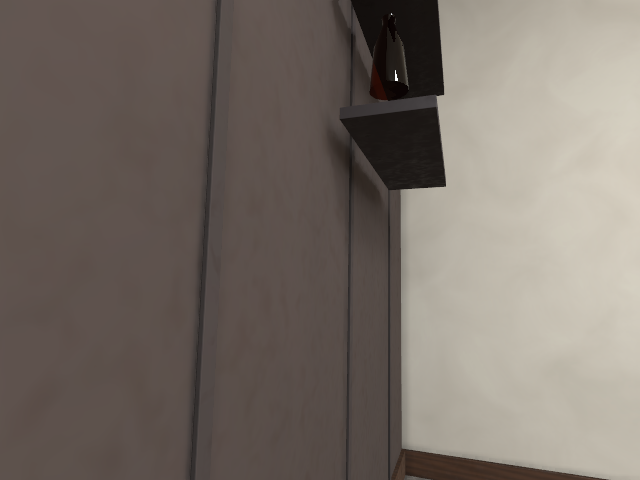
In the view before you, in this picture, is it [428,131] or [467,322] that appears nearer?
[428,131]

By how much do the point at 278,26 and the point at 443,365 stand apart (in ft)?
6.00

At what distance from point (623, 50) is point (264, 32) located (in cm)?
212.7

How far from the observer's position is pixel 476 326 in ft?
6.61

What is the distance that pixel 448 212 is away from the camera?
2.13 metres

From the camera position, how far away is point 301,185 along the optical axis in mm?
802

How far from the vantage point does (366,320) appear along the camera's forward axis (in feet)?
4.39

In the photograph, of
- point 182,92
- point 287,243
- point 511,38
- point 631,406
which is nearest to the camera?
point 182,92

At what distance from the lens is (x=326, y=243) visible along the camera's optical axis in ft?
3.11

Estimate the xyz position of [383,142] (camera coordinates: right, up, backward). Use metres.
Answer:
(0.172, 0.264, -1.070)

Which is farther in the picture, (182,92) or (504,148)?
(504,148)

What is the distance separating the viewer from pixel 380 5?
107.3cm

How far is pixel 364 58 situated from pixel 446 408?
1.69 meters

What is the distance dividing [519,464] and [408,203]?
1388 millimetres

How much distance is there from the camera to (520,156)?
80.45 inches

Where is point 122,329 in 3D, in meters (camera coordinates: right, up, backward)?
(-0.184, -0.083, -0.369)

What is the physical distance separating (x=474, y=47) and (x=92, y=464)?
2472 millimetres

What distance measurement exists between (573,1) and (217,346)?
99.18 inches

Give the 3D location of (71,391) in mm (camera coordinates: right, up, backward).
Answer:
(-200, -122, -319)

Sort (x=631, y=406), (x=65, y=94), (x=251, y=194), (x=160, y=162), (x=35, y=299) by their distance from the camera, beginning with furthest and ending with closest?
(x=631, y=406) → (x=251, y=194) → (x=160, y=162) → (x=65, y=94) → (x=35, y=299)

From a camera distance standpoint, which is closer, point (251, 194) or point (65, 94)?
point (65, 94)

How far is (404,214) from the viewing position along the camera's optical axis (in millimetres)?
2204

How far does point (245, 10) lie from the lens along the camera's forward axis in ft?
1.97
